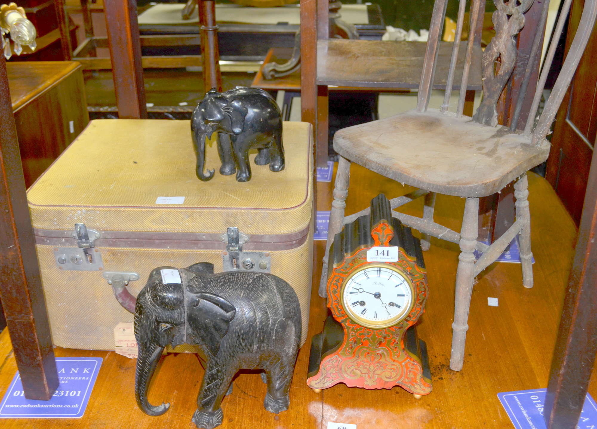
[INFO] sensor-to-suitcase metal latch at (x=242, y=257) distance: 4 feet.
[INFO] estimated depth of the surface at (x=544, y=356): 5 feet.
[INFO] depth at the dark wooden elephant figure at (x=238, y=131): 4 feet.
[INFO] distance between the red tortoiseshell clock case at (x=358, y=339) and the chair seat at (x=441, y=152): 1 foot.
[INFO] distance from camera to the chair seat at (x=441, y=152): 4 feet.
